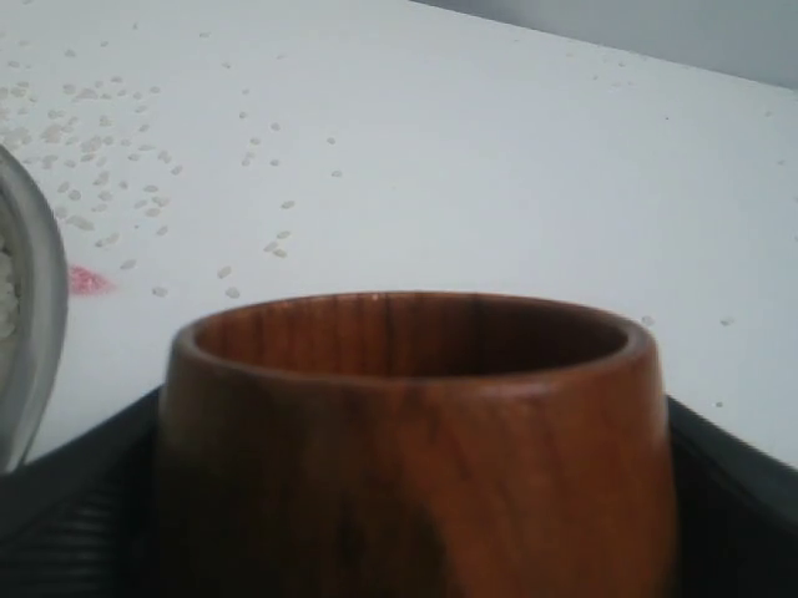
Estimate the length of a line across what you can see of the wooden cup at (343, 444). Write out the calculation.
True span ≈ 7.0 cm
Endpoints: (158, 444), (668, 444)
Span in the image = 668 − 158 = 510 px
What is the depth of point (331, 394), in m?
0.07
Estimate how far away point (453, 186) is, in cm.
25.7
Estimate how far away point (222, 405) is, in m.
0.07
